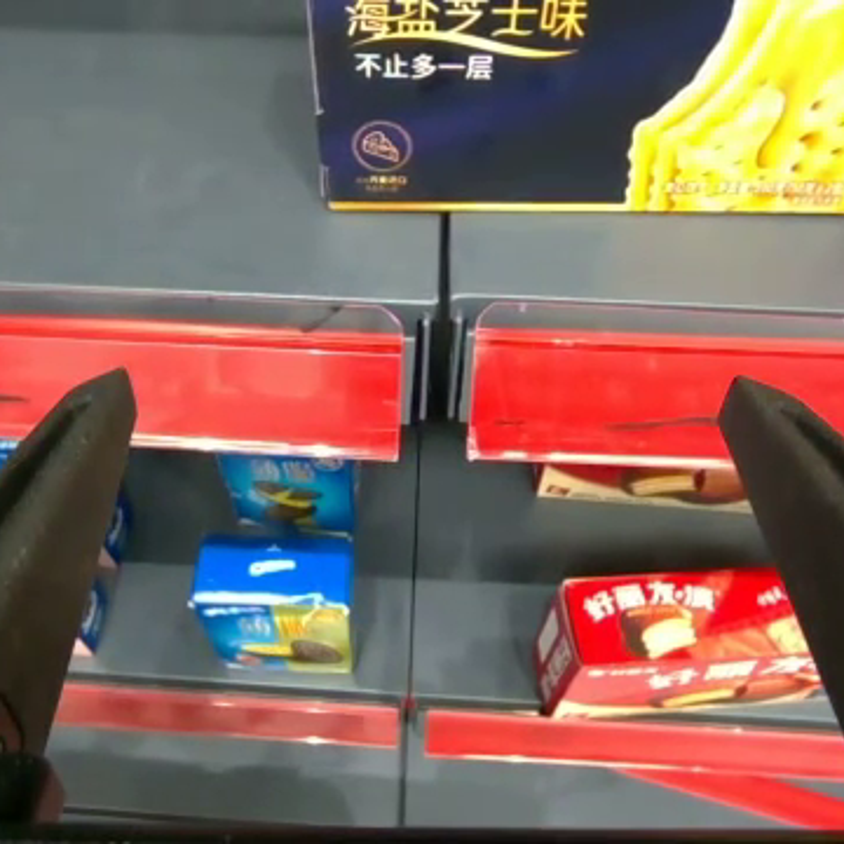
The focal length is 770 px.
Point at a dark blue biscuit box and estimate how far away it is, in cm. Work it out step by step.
Pixel: (270, 596)
Opposite edges: (191, 604), (350, 604)
Span in pixels = 350 − 191 = 159 px
Actual span ≈ 9.9 cm
Depth = focal length × actual span / span in pixels = 770 × 9.9 / 159 = 47.9 cm
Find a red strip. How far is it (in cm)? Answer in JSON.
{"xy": [744, 751], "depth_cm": 53.6}
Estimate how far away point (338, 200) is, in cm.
23.7
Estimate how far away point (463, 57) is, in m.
0.199
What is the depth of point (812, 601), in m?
0.100
